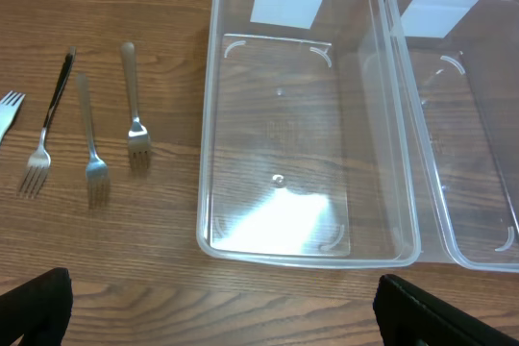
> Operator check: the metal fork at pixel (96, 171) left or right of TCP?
Left, no doubt.
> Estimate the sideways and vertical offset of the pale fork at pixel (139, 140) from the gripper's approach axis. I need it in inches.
In the tool frame, pointing the fingers straight at the pale fork at pixel (139, 140) calls for a shift of 3.9 inches left and 2.1 inches down.
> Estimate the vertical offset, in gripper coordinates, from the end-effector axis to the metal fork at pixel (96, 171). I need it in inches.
The up/down move of the end effector in its own frame that lines it up with the metal fork at pixel (96, 171) is 3.1 inches down.
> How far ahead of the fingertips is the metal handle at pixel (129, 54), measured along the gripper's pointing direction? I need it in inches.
Still 14.2 inches.
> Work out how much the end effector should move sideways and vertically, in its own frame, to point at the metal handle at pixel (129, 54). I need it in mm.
It's 125 millimetres left and 34 millimetres up in the gripper's frame.
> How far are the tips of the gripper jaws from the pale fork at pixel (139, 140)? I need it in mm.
292 millimetres from the fingertips.
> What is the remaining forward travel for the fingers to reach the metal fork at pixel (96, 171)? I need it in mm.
It's 244 millimetres.
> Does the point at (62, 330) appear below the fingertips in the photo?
Yes.
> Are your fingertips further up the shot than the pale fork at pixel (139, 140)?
No.
